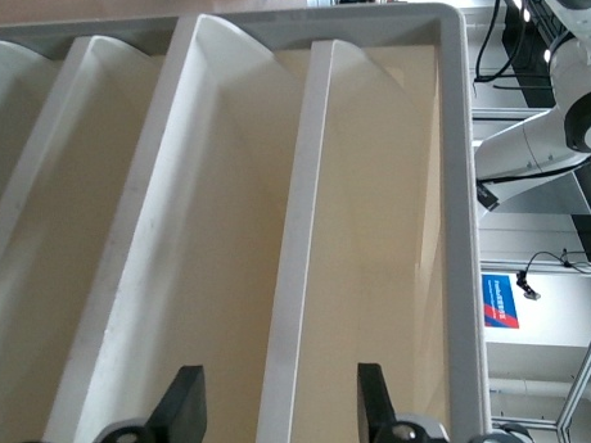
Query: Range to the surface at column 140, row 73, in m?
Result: 0.271 m
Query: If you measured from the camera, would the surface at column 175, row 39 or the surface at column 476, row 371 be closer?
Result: the surface at column 476, row 371
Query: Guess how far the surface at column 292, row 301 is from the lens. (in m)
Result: 0.196 m
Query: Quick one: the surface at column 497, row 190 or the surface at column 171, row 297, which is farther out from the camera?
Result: the surface at column 497, row 190
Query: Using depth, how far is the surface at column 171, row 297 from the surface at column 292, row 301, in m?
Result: 0.057 m
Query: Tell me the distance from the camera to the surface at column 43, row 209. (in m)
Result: 0.238 m
